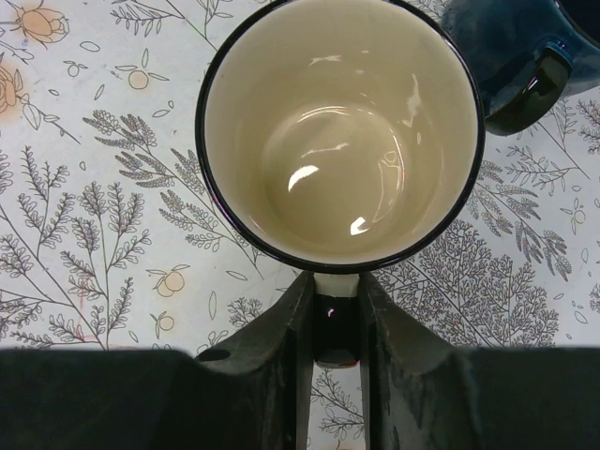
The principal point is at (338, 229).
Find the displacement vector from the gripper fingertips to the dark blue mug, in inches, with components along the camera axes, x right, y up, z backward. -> [3.3, 3.5, -0.4]
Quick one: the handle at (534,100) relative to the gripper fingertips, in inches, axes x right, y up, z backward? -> [3.1, 2.7, -0.3]
